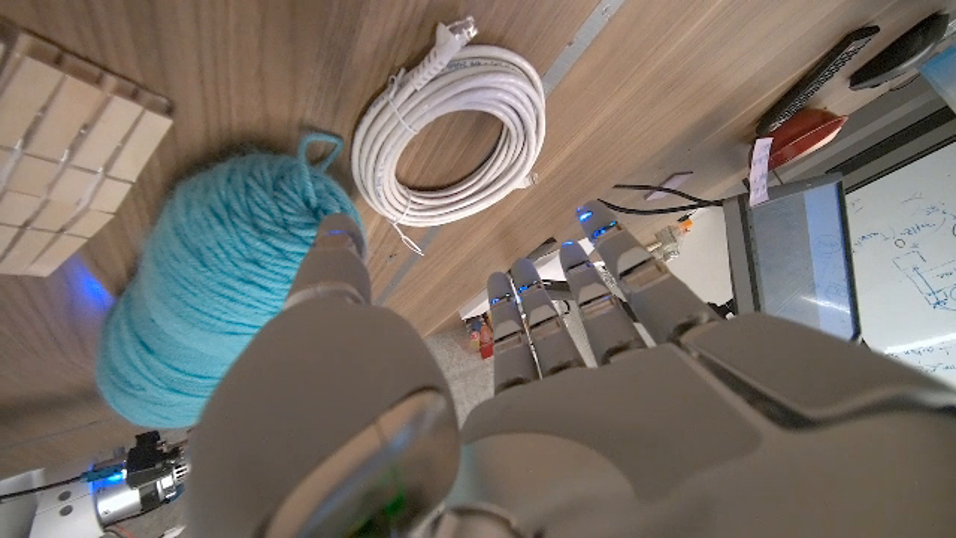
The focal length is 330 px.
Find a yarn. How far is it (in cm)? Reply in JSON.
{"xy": [244, 211], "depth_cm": 16.3}
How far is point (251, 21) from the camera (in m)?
0.144
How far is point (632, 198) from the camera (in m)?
0.617
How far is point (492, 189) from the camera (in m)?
0.298
